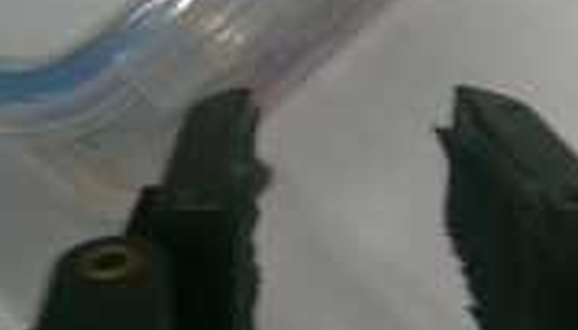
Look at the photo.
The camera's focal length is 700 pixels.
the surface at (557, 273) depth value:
2.9 inches.
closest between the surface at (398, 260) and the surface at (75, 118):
The surface at (75, 118).
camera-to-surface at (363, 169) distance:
6.2 inches.
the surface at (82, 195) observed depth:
6.4 inches.
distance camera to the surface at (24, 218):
6.3 inches.
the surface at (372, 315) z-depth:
5.8 inches.
